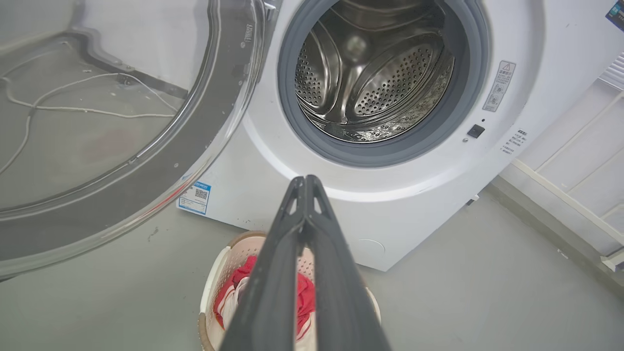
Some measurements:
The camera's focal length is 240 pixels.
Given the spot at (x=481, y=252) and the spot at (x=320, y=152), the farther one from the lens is the spot at (x=481, y=252).
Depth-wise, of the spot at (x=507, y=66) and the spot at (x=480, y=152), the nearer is the spot at (x=507, y=66).
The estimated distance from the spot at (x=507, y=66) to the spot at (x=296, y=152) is 389 millimeters.
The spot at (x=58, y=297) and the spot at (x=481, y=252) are 1350 millimeters apart.
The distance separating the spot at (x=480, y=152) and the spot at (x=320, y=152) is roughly 308 millimeters.
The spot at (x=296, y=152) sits 492 millimeters from the camera.
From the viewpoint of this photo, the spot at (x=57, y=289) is 415 millimeters away.
